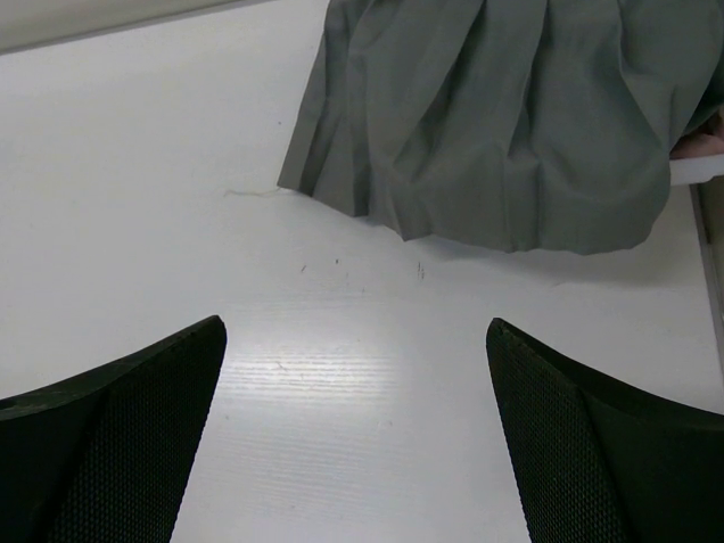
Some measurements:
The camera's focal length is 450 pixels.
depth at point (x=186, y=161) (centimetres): 53.1
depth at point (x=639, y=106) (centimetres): 25.8
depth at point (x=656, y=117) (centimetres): 25.3
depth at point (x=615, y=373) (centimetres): 35.6
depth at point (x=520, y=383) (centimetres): 11.3
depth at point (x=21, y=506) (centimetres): 6.6
